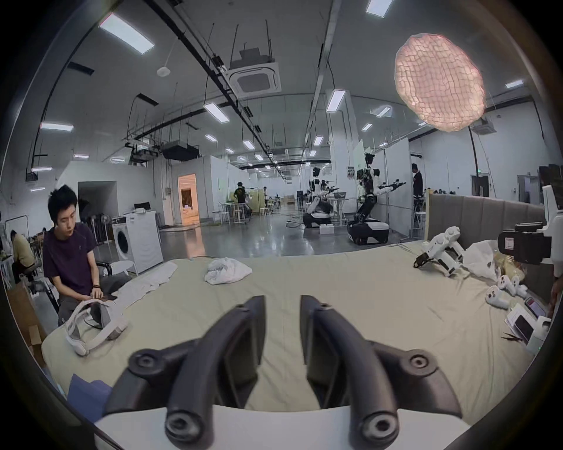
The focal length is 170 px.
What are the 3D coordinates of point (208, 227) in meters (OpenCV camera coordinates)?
(-2.664, 0.069, 5.655)

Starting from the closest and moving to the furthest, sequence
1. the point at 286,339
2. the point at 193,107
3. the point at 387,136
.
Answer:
the point at 286,339 → the point at 193,107 → the point at 387,136

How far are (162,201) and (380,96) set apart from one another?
10.13 metres

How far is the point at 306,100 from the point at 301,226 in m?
5.12

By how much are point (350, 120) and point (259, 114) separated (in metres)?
3.79

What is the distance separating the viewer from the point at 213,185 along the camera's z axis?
6.48 metres

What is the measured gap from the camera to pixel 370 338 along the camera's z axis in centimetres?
33.0

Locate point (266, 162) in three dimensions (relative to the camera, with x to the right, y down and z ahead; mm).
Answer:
(-746, -2981, 7525)

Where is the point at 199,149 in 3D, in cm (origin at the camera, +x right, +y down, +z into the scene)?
(-372.2, -344.7, 646.0)

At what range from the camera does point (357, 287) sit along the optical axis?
59.5 cm

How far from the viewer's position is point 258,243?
3.25 meters

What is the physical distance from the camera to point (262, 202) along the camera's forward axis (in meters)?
6.92

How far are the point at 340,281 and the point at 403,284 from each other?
0.901 ft

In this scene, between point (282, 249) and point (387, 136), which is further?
point (387, 136)

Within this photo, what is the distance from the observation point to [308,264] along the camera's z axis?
2.880ft

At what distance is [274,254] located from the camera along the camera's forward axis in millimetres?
2602

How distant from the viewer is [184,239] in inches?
161.45

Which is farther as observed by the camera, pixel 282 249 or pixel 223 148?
pixel 223 148

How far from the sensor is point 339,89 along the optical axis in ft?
9.59

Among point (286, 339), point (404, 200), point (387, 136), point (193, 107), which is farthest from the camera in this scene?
point (387, 136)

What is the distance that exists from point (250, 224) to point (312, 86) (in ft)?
17.86

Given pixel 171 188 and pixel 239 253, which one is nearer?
pixel 239 253

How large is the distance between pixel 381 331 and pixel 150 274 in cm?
111.1
